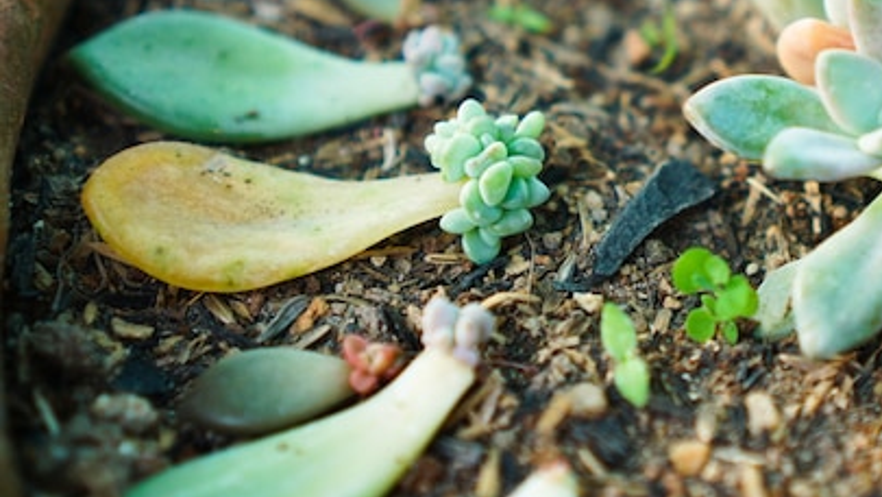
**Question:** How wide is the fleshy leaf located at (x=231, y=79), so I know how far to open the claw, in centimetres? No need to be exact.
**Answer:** approx. 2 cm

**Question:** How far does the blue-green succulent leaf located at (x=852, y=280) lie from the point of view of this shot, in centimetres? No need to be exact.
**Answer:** approx. 27 cm

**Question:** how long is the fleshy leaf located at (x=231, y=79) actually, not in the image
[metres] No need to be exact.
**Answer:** approx. 0.05 m

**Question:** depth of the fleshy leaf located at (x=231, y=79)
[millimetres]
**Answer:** approx. 309 mm

